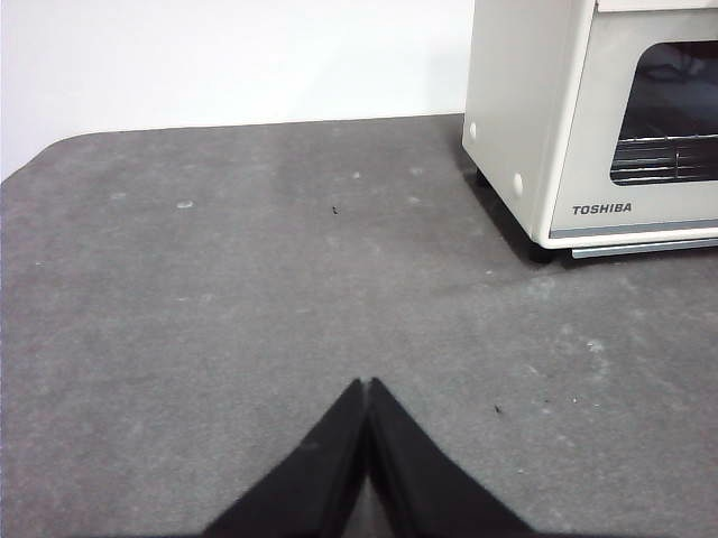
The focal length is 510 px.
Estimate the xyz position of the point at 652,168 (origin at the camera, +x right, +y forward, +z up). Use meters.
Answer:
(0.187, 0.336, 0.066)

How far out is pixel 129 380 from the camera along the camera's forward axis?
297mm

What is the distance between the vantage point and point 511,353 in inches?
12.16

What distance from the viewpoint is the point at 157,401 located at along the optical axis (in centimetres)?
28.4

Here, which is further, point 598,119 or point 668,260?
point 668,260

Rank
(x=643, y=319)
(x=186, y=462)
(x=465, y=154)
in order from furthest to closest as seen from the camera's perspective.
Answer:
(x=465, y=154) → (x=643, y=319) → (x=186, y=462)

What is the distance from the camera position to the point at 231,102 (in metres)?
0.693

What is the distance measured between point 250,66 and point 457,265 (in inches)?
17.40

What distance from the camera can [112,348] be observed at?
12.66 inches

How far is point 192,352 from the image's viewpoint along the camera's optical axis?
0.316m

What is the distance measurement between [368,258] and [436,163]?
0.704 ft

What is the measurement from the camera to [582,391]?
0.282 metres

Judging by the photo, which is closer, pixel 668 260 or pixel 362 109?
pixel 668 260

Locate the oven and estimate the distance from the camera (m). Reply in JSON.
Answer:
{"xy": [594, 111], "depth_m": 0.307}

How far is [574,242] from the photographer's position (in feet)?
1.177

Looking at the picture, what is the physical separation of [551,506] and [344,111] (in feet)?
1.967

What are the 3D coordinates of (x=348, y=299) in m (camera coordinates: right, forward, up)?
(-0.014, 0.358, -0.021)

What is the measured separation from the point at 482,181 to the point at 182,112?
42.7cm
